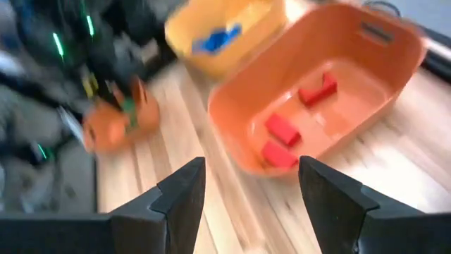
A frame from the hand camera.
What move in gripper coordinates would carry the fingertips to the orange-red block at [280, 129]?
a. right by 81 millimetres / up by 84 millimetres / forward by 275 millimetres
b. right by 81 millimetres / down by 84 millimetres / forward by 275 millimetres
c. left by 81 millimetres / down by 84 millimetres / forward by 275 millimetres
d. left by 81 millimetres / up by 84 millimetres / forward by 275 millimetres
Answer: b
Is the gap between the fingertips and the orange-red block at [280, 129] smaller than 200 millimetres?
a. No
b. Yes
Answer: a
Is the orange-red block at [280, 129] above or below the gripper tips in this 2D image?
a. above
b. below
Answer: a
